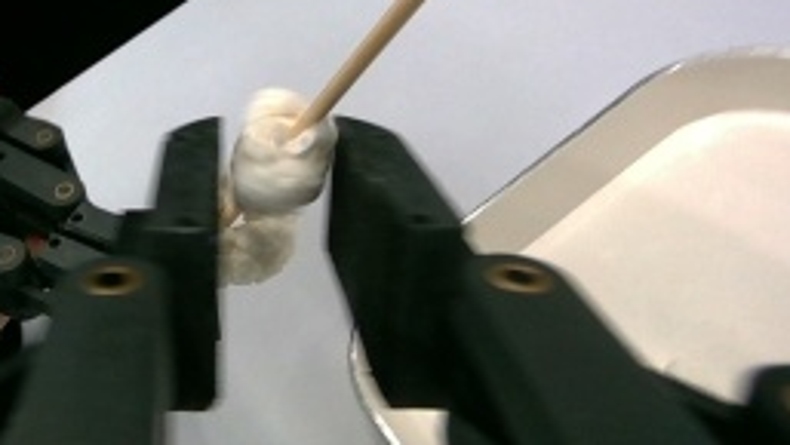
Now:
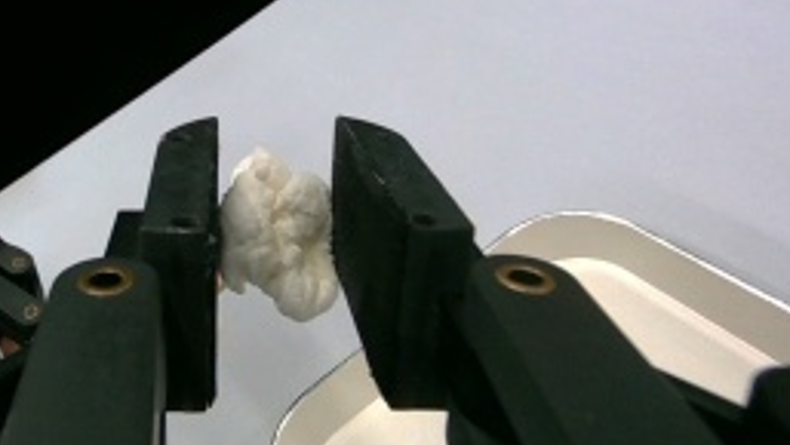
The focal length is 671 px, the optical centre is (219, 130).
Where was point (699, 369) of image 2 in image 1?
out of view
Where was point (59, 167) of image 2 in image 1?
[85, 89]
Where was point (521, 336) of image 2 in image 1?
on the gripper
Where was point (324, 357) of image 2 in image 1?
hidden
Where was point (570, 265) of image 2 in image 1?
[720, 120]
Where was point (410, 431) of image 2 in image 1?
hidden
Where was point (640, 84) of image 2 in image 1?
out of view
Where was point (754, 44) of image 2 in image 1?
out of view
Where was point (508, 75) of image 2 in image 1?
out of view
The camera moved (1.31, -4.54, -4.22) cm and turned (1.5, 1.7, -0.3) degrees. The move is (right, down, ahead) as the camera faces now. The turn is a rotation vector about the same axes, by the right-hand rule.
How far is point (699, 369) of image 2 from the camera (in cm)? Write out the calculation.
Same point in image 1: out of view, so can't triangulate
Depth by eye ≈ 19.0 cm
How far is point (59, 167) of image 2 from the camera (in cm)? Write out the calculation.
Same point in image 1: (85, 89)
Lens distortion: small
Without the rotation = (85, 89) rotated by (-1.5, -1.7, 0.3) degrees = (65, 106)
Disparity in y = 106 − 167 = -61 px
Pixels from centre = 106 − 130 = -24 px
Depth = (focal length × move down − pixels from centre × move ahead) ÷ disparity = (671 × (-4.54) − (-24) × (-4.22)) ÷ (-61) = (-3046.34 − 101.28) ÷ (-61) = -3147.62 ÷ (-61) = 51.6 cm
